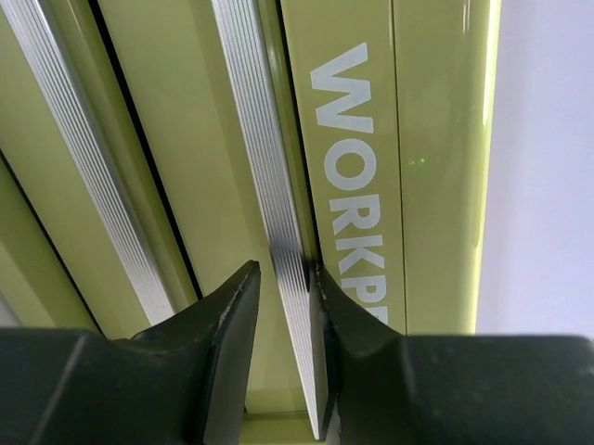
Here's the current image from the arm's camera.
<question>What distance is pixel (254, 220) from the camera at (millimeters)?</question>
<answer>144</answer>
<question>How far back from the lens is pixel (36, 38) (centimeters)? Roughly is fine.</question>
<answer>11</answer>
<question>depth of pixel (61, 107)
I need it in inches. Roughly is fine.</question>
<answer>5</answer>
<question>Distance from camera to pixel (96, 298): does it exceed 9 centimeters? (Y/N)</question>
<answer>Y</answer>
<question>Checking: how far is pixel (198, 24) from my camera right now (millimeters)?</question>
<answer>109</answer>
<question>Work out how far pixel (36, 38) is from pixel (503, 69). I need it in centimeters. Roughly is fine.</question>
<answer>43</answer>
